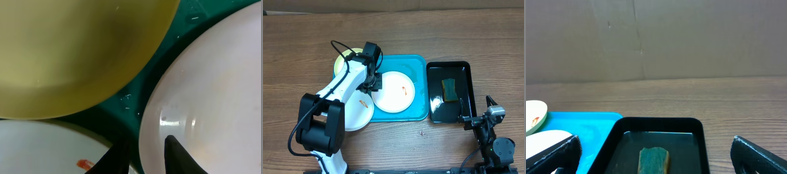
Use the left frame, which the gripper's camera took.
<question>The white plate at pixel (236, 85) right of the gripper?</question>
<answer>yes</answer>
<question>up or down in the cam view to aim at the white plate at pixel (236, 85)
Answer in a sentence.</question>
<answer>Camera frame says up.</answer>
<question>Still short of the white plate at pixel (236, 85) after the jaws advance 5 centimeters straight ahead?</question>
<answer>no</answer>
